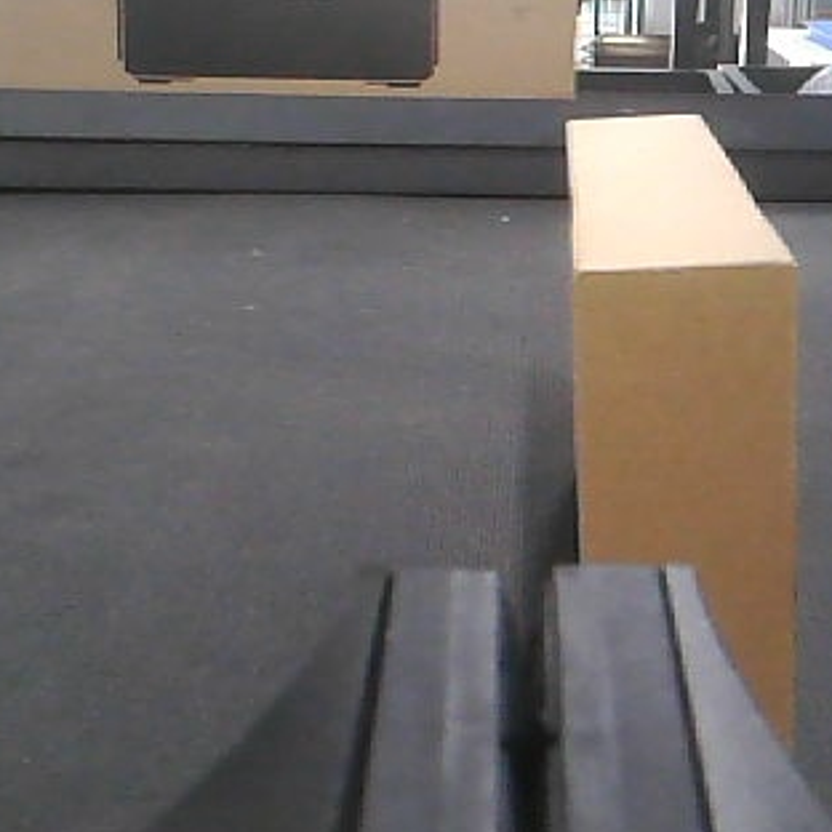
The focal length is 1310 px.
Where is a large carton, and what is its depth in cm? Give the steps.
Position in the image: (681, 268)
Edges: (578, 430), (794, 425)
Apparent size = √((794 - 578)² + (430 - 425)²) = 216 px
Real size ≈ 5.5 cm
Distance from the camera = focal length × real size / apparent size = 1310 × 5.5 / 216 = 33.4 cm
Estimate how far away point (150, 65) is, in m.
1.045
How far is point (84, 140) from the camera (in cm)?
103.3
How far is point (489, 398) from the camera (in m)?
0.637
